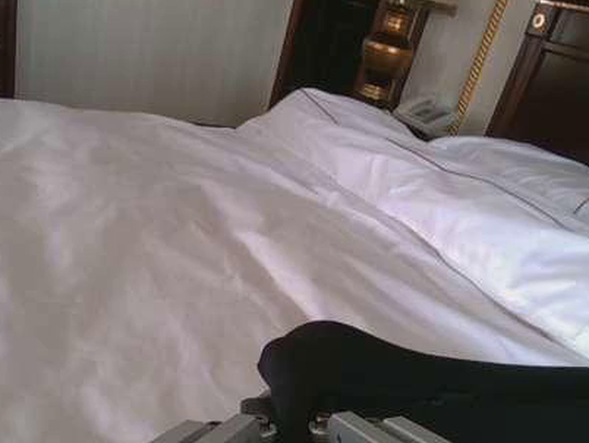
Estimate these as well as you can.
Question: Is the spot at (302, 125) out past 9 feet from the camera?
Answer: No

Question: Is the spot at (364, 87) out past 10 feet from the camera?
Answer: No

Question: Is the spot at (161, 380) out past 0.8 feet from the camera?
Answer: Yes

